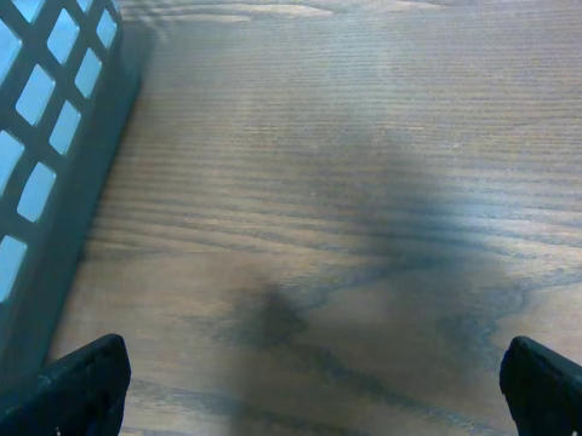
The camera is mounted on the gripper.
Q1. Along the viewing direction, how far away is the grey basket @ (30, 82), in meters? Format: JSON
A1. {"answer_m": 0.163}

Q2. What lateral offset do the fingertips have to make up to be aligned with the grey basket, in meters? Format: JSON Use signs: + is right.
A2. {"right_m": -0.117}

